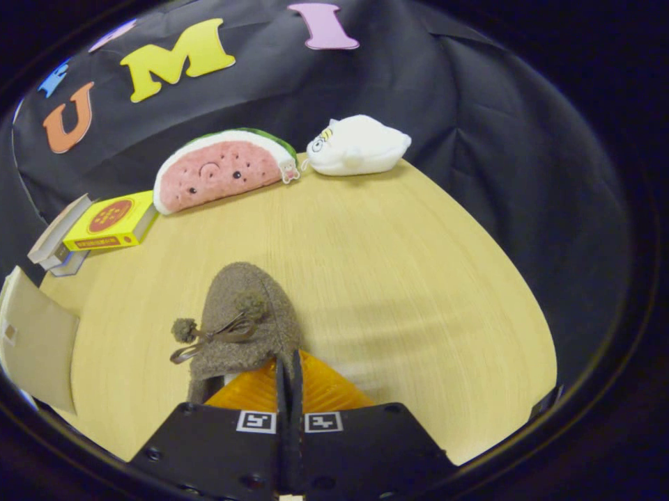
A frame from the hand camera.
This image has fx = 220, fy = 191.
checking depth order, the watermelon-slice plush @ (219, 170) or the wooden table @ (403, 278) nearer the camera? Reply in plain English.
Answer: The wooden table is the nearer one.
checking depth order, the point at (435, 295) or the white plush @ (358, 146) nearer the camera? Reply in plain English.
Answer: The point at (435, 295) is the nearer one.
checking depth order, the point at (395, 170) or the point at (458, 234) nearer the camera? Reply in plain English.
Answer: The point at (458, 234) is the nearer one.
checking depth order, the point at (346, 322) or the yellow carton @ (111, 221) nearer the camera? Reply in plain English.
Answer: The point at (346, 322) is the nearer one.
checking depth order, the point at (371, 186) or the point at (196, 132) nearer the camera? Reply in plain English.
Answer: The point at (371, 186) is the nearer one.
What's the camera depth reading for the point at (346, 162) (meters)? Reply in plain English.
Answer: I'd say 0.385 m.
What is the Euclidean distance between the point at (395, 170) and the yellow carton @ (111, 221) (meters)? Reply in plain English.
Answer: Just about 0.645 m.
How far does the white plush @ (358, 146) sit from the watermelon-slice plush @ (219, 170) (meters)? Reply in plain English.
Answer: Roughly 0.259 m.
